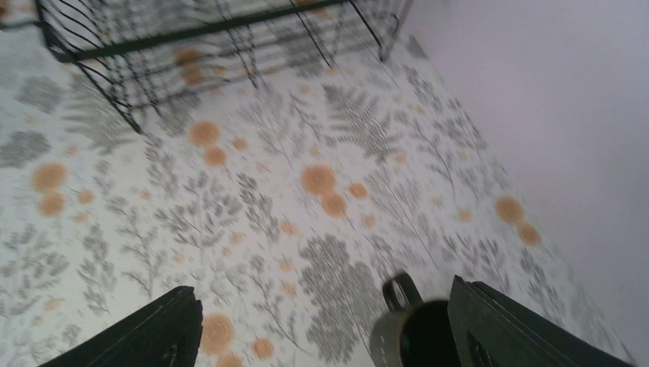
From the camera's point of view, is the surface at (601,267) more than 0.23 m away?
yep
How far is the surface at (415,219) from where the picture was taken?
about 0.432 m
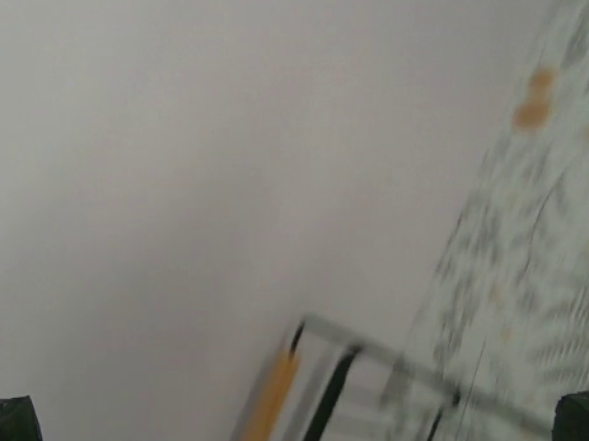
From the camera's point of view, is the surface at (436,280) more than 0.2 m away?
yep
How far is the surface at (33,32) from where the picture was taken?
about 0.311 m
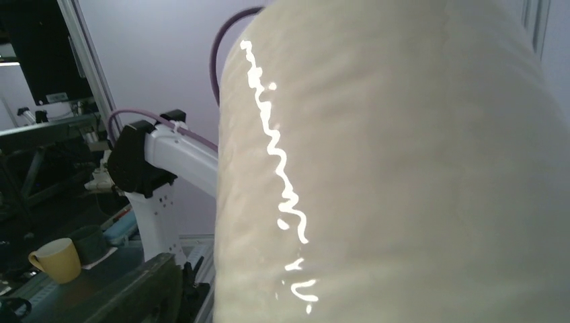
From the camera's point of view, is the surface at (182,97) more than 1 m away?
nope
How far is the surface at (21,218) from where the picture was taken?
about 2.909 m
